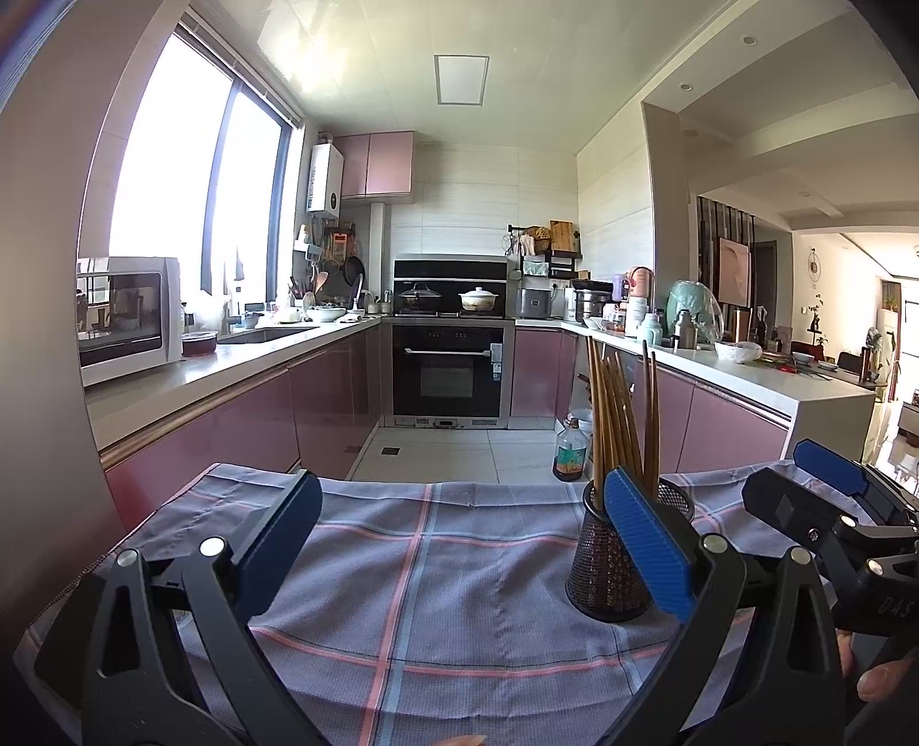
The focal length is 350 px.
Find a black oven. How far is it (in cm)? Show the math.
Pixel: (451, 370)
Edges: (393, 375), (505, 375)
Apparent size = 505 - 393 = 112 px
Actual size ≈ 76.7 cm
Distance from the camera = focal length × actual size / apparent size = 350 × 76.7 / 112 = 239.7 cm
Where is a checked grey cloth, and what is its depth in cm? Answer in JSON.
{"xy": [436, 573], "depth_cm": 26.8}
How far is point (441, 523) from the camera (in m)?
0.338
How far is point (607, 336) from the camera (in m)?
1.606
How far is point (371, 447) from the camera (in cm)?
213.8
